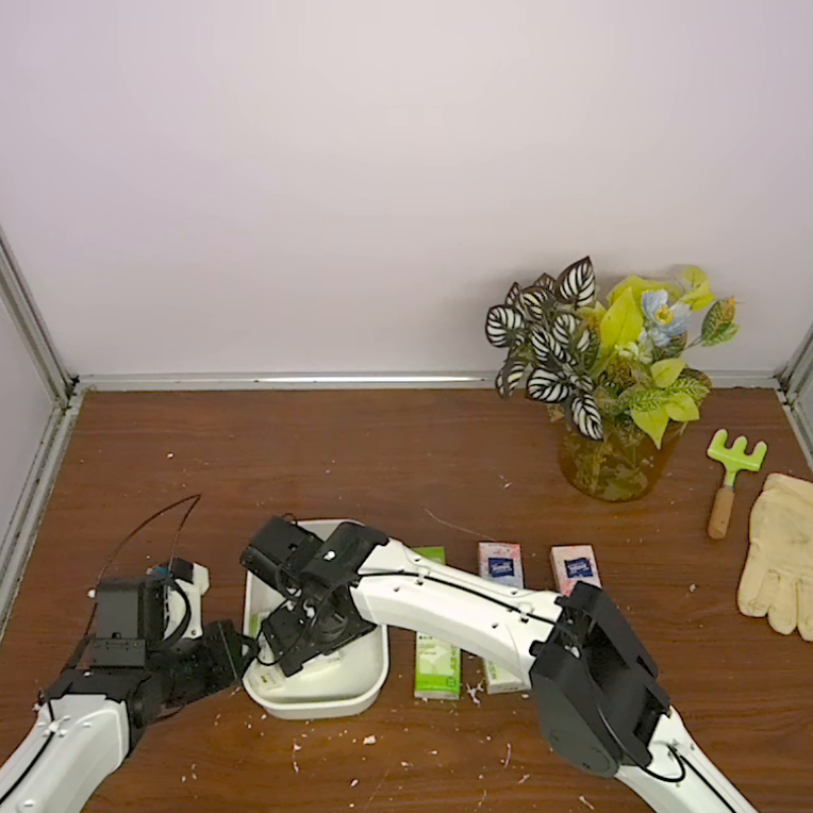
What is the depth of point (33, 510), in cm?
113.3
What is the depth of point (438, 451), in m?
1.148
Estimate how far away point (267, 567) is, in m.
0.762
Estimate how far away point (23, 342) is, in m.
1.163
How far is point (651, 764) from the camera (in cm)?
59.9
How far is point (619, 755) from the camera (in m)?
0.584
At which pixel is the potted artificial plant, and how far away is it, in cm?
(618, 377), 93.0 cm
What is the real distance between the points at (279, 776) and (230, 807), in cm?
6.0
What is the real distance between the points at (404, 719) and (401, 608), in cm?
29.9
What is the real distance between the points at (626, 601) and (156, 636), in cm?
58.6
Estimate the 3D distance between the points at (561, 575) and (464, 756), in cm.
25.8
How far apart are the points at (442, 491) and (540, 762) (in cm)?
39.0
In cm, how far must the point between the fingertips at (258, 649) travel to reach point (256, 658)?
2.3
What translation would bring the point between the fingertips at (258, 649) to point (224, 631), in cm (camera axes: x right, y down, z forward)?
-1.9, -4.3, -9.5
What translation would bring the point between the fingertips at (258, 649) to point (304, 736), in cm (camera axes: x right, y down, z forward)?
5.4, 9.8, -0.6
